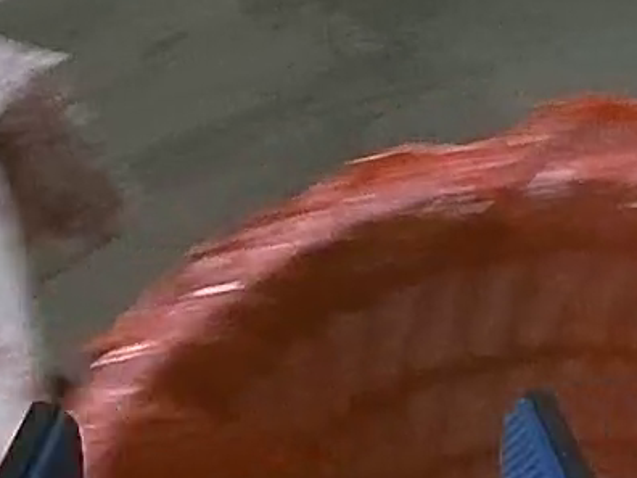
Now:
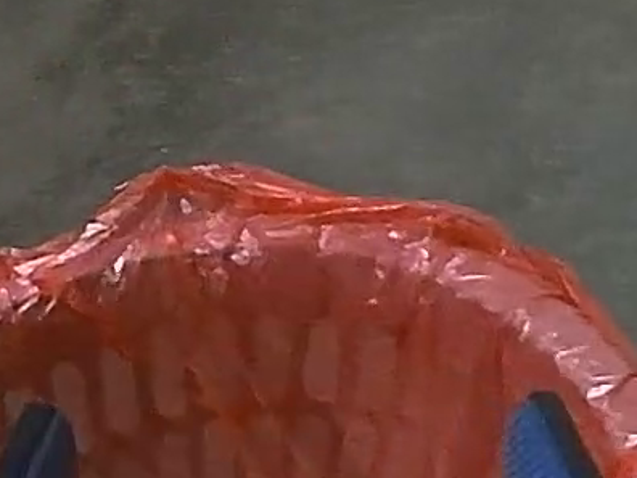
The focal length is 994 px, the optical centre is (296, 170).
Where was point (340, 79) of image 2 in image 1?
[561, 66]
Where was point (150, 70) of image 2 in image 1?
[367, 21]
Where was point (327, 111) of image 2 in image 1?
[545, 95]
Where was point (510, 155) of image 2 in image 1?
out of view
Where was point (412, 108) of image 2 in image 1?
hidden
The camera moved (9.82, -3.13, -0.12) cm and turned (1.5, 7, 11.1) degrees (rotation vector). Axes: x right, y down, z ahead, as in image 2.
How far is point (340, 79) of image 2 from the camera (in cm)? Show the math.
Match in image 1: (561, 66)
Lens distortion: too large to triangulate
Depth by eye ≈ 123.3 cm
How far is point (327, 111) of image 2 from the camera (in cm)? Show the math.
Match in image 1: (545, 95)
Lens distortion: too large to triangulate
Depth by eye ≈ 118.9 cm
